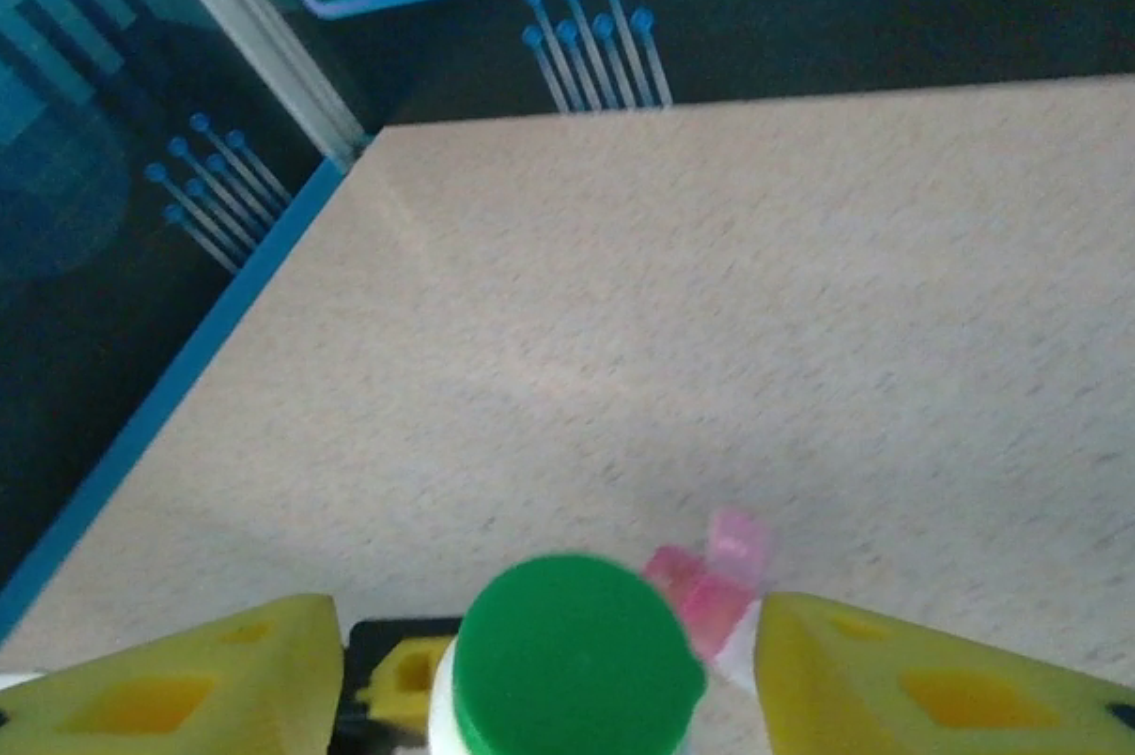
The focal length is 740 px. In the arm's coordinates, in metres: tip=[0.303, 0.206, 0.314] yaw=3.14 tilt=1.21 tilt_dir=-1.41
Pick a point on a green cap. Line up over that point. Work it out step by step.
Green cap: at (577, 671)
Going straight down, the gripper lands at: (625, 699)
Gap right in the picture ≈ -0.007 m
Gap up in the picture ≈ 0.004 m
Picture right, in the arm's axes = (cos(yaw), sin(yaw)) = (cos(3.14), sin(3.14)) = (-1.000, 0.002)
Picture up, in the arm's axes = (-sin(yaw), cos(yaw)) = (-0.002, -1.000)
Move = gap right * picture right + gap up * picture up = -0.007 * (-1.000, 0.002) + 0.004 * (-0.002, -1.000) = (0.007, -0.004) m
New position = tip + move = (0.303, 0.206) + (0.007, -0.004) = (0.310, 0.202) m
Length of the move = sqrt(0.007^2 + (-0.004)^2) = 0.008 m
Lined up before the move (within 0.02 m)? 0.008 < 0.02, so yes
